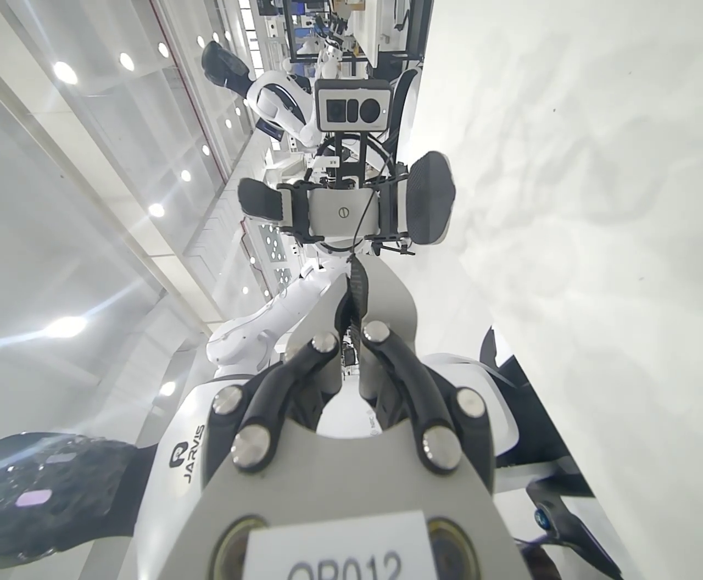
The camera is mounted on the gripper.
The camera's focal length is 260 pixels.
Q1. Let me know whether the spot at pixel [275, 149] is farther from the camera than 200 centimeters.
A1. Yes.

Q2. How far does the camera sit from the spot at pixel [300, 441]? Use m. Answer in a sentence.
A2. In this image, the depth of the spot at pixel [300, 441] is roughly 0.058 meters.

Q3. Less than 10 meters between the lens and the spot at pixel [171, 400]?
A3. Yes.

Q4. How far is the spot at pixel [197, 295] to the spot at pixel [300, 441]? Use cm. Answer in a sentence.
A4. In the real scene, the spot at pixel [197, 295] and the spot at pixel [300, 441] are separated by 516.7 centimeters, point to point.

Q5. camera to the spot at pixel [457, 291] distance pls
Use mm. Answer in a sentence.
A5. In this image, the depth of the spot at pixel [457, 291] is roughly 1829 millimeters.

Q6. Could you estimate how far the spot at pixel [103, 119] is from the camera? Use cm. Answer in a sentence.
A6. The depth of the spot at pixel [103, 119] is 312.0 centimeters.

